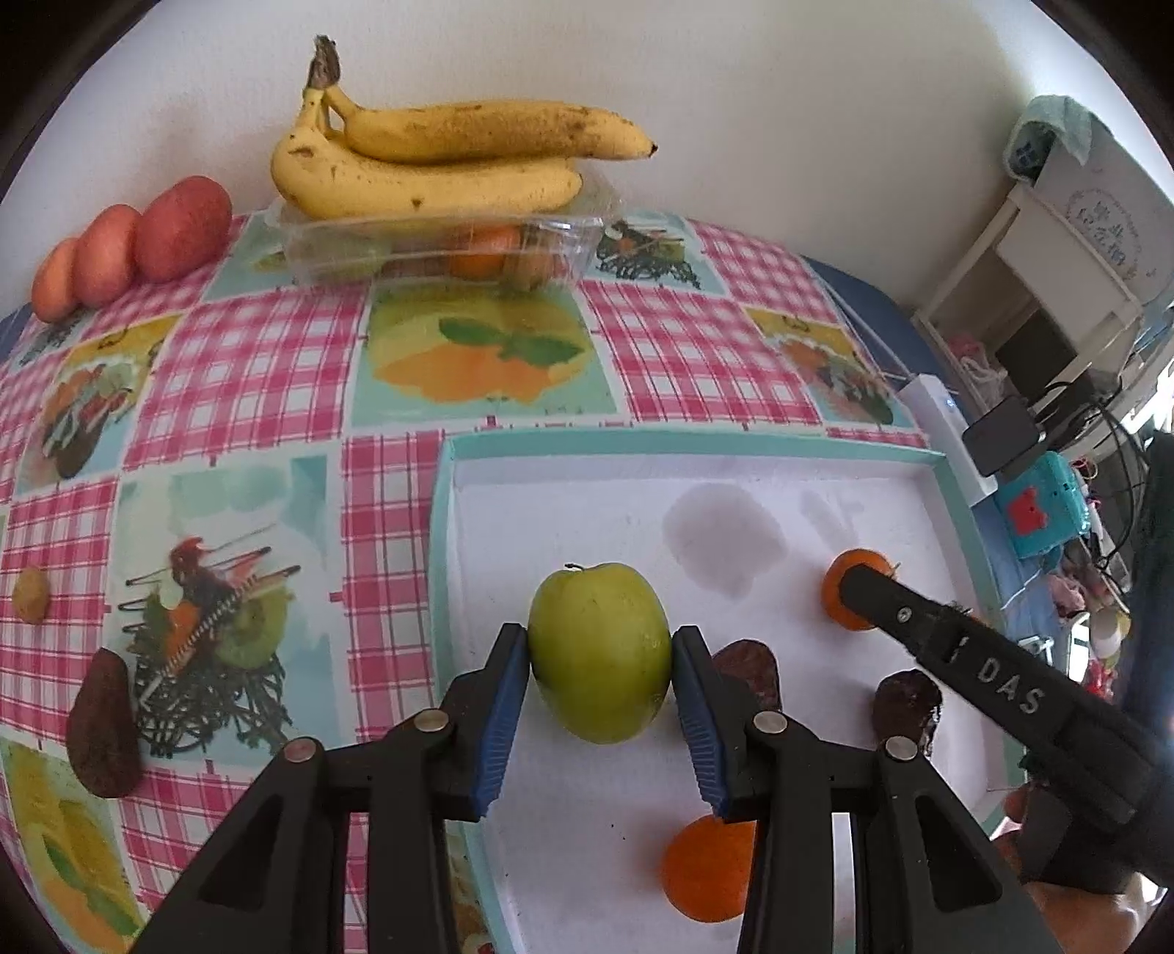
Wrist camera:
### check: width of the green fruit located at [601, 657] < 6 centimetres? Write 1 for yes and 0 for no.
1

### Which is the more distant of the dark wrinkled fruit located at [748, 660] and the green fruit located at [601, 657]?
The dark wrinkled fruit.

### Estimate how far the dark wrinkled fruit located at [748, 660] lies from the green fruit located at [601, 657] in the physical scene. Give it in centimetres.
Approximately 6.5 centimetres.

